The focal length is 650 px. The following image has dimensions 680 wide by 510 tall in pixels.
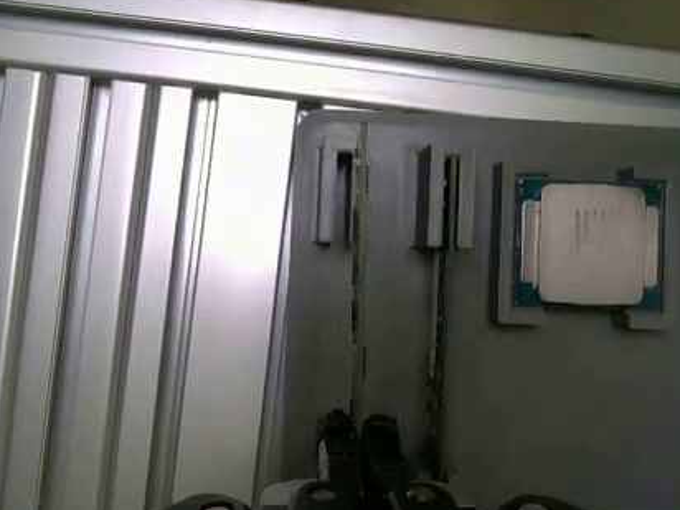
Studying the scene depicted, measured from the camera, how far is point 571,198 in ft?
0.77

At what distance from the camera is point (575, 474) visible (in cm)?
24.4

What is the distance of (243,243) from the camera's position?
0.792 feet

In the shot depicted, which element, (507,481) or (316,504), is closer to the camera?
(316,504)

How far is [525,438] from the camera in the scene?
0.795ft

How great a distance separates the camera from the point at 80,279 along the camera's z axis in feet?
0.78

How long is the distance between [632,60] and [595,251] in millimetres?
81

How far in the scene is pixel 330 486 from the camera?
114 millimetres

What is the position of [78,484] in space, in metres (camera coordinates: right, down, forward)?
(-0.096, 0.085, 0.234)

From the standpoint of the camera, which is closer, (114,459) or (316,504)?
(316,504)

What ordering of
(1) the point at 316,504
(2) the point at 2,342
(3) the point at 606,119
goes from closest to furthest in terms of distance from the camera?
(1) the point at 316,504
(2) the point at 2,342
(3) the point at 606,119

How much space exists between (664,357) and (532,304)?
0.06 metres

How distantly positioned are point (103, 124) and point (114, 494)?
13.8cm

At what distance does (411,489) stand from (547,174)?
155 millimetres

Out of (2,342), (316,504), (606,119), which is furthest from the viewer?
(606,119)

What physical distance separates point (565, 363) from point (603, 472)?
0.04m

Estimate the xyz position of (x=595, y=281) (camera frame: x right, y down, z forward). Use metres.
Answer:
(0.089, 0.009, 0.233)

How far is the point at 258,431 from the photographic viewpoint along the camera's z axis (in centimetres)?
24.1

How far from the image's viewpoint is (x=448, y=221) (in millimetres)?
224

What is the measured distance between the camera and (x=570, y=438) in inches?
9.60

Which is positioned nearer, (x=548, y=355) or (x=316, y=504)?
(x=316, y=504)

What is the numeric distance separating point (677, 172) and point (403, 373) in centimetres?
12.7

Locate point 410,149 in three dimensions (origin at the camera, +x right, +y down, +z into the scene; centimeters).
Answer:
(2.6, -3.9, 24.2)
